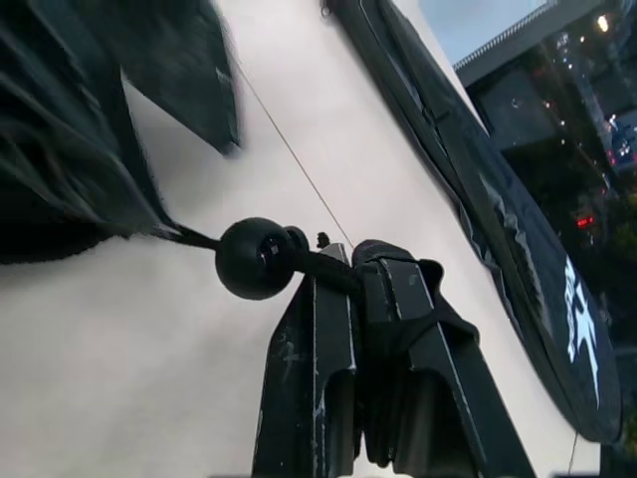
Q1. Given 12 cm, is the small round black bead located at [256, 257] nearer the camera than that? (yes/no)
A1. yes

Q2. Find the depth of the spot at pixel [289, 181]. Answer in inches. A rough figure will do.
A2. 10 in

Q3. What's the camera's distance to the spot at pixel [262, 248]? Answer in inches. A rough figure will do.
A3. 3 in

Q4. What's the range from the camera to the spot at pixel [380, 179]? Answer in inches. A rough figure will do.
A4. 13 in

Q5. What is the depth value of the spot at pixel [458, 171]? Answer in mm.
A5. 366 mm

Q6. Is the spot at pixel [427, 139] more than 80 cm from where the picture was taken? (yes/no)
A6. no

